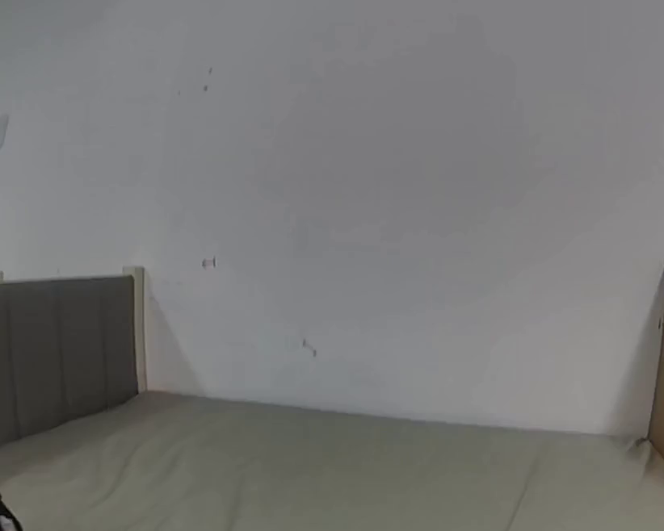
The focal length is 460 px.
Which has the larger depth value, the surface at (334,406) or the surface at (612,516)?
(a) the surface at (612,516)
(b) the surface at (334,406)
b

Which of these is closer to the viewer: the surface at (391,377) or the surface at (624,448)?
(a) the surface at (391,377)
(b) the surface at (624,448)
b

What's the z-distance of the surface at (237,320) from the camera?
(a) 14.6 inches
(b) 27.8 inches
(c) 52.7 inches
c

nearer the camera? the surface at (138,451) or the surface at (118,192)
(a) the surface at (138,451)
(b) the surface at (118,192)
a

